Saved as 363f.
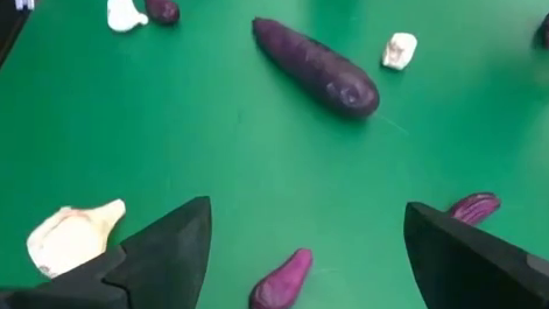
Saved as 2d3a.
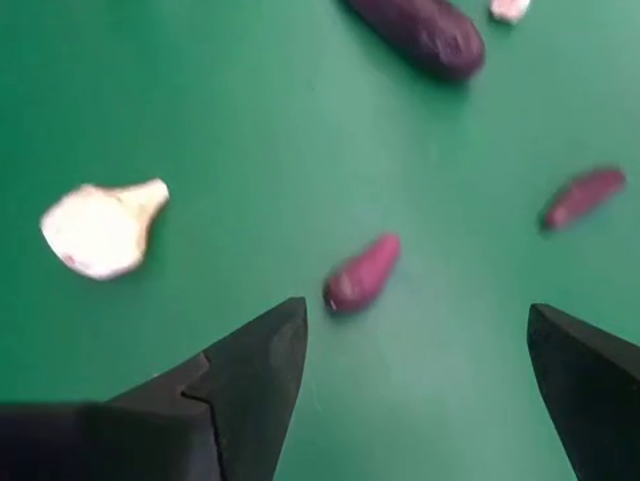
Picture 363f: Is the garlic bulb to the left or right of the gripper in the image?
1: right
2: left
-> 2
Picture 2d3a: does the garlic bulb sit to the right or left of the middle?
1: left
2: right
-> 1
